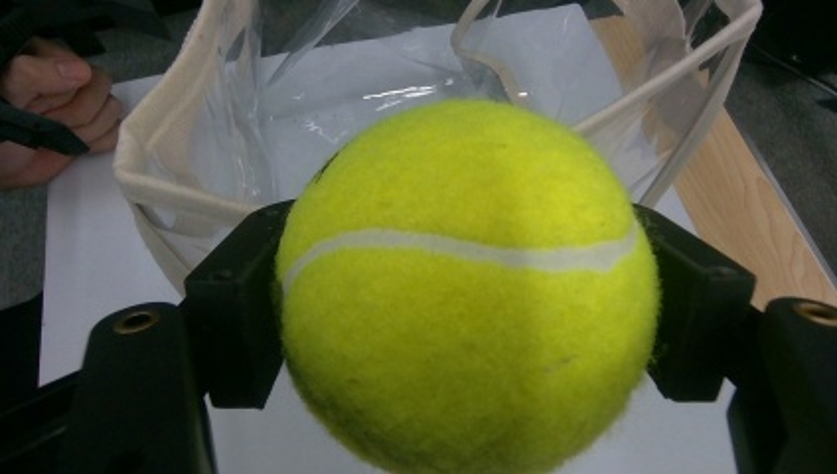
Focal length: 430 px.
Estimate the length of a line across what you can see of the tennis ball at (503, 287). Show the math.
Actual size ≈ 6.4 cm
Edge pixels: (281, 287), (658, 287)
Apparent size = 658 − 281 = 377 px
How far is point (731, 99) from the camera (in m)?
1.191
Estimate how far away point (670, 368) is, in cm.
7.8
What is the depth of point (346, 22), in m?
0.405
